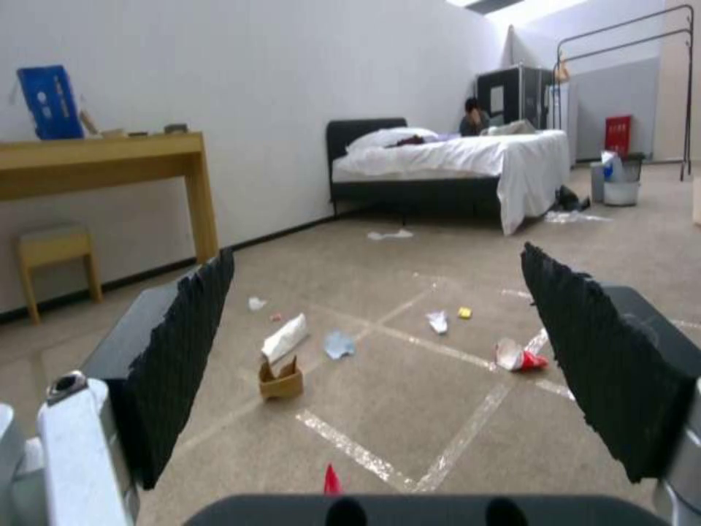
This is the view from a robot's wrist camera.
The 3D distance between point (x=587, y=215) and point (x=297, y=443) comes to 9 feet.
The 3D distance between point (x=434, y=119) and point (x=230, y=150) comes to 11 feet.
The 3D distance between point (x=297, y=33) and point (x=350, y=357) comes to 10 feet.
